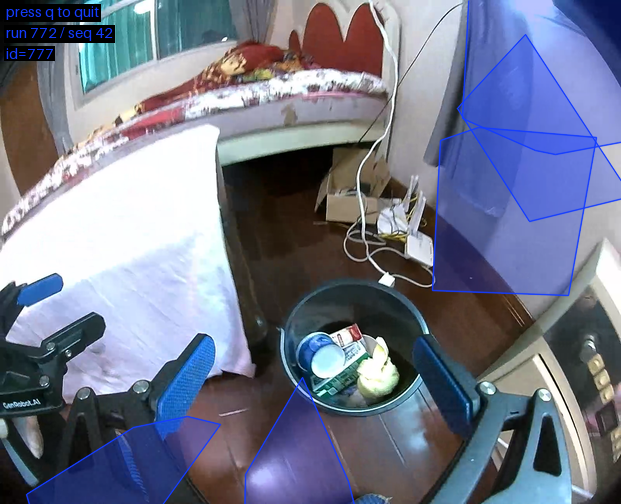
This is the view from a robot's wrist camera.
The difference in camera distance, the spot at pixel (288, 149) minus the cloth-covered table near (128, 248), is 586 mm.
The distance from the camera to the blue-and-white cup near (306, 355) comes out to 409 mm.
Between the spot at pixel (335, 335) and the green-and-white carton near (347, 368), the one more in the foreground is the green-and-white carton near (347, 368).
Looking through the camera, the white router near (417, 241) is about 788 mm away.
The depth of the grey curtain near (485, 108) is 350 mm.
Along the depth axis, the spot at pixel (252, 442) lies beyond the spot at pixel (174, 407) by 360 mm.
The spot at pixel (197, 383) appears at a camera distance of 89 mm.
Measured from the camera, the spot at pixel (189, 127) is 596 mm away.
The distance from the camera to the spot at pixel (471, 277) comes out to 727 mm.
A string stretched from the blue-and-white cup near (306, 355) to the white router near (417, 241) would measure 595 mm.
